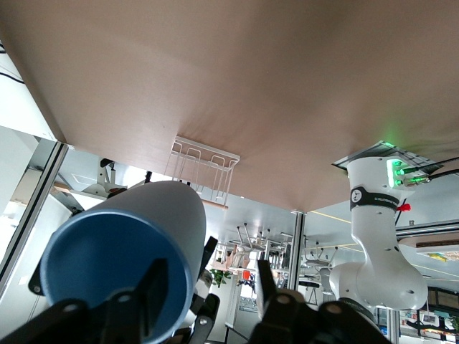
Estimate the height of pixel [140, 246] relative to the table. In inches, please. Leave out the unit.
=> 15.6
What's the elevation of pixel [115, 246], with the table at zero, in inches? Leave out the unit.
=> 15.7
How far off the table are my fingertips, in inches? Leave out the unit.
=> 15.9
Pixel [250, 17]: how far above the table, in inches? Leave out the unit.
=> 0.0
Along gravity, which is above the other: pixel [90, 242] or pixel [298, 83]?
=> pixel [90, 242]
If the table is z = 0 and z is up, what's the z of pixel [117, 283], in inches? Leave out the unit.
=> 16.7
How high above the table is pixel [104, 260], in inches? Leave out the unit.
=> 16.1
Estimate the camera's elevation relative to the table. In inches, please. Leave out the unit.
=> 16.0
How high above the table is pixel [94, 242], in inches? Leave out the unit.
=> 15.8
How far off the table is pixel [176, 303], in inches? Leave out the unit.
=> 16.8
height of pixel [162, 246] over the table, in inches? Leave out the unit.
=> 15.4
